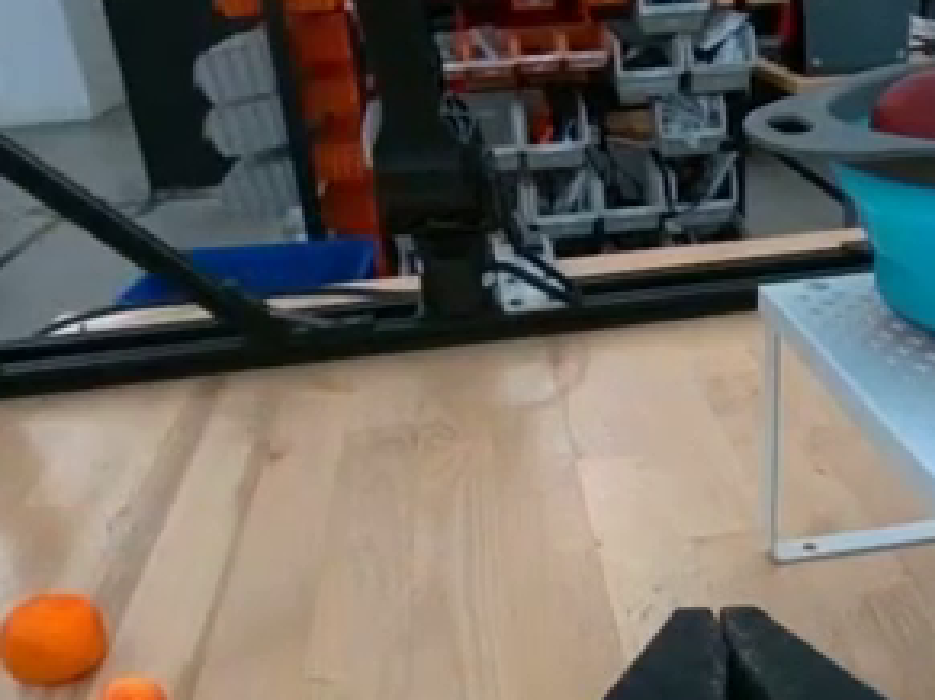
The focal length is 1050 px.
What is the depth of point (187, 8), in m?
4.220
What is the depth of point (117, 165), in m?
4.722
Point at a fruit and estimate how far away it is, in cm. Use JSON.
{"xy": [49, 637], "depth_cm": 45.9}
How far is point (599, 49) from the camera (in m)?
2.321
